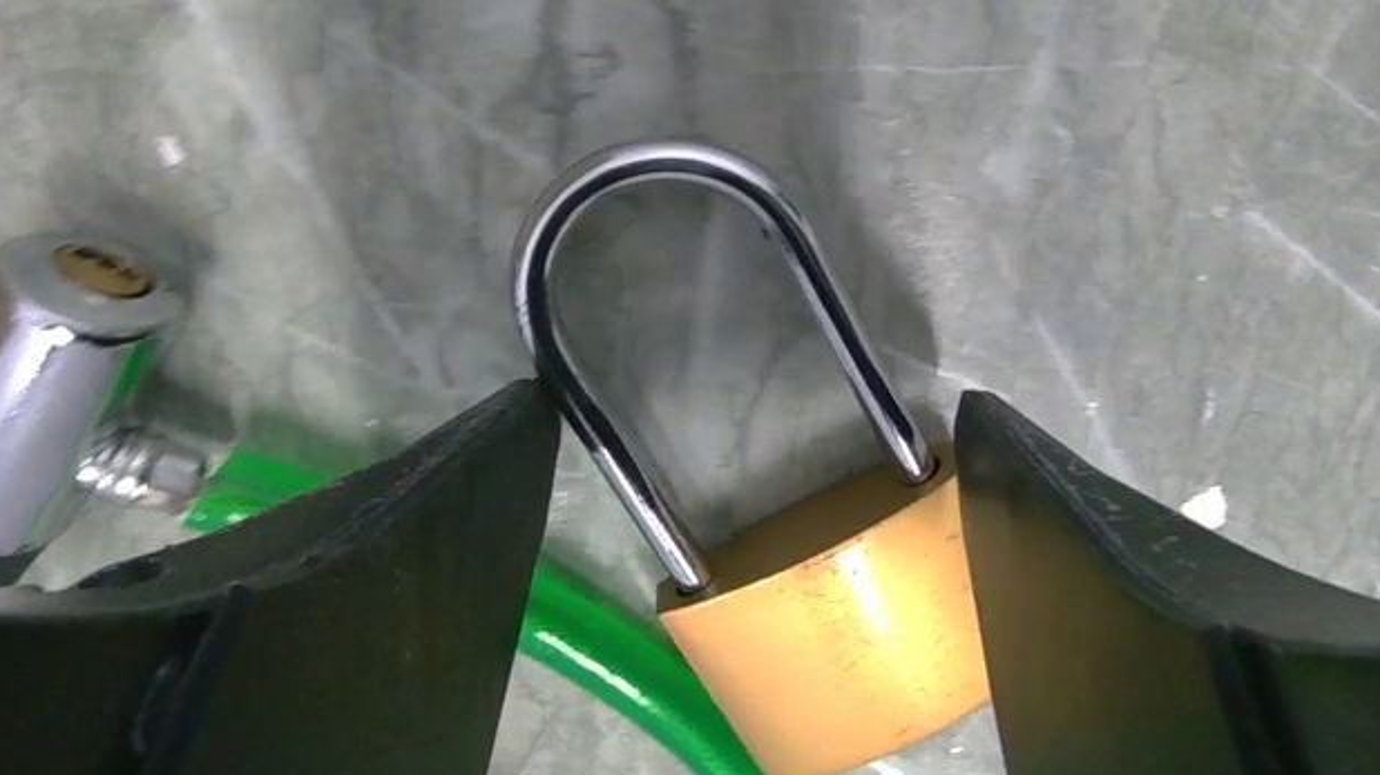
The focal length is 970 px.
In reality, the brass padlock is 4.6 cm wide.
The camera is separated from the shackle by 14.1 cm.
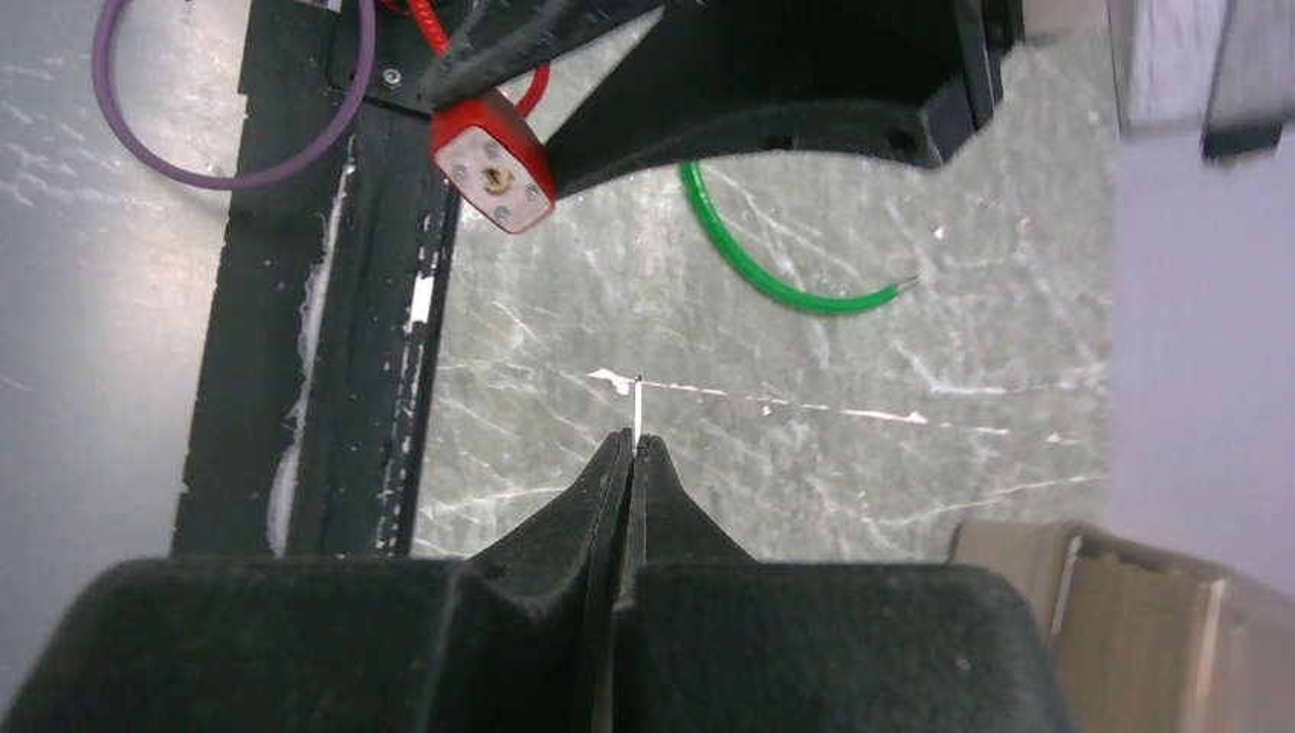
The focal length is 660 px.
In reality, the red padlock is 3.5 cm wide.
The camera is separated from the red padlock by 16.4 cm.
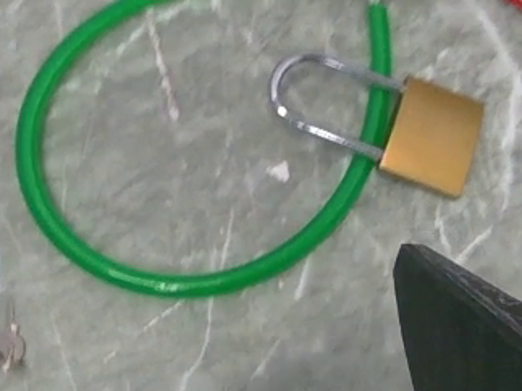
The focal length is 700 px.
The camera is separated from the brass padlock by 36.9 cm.
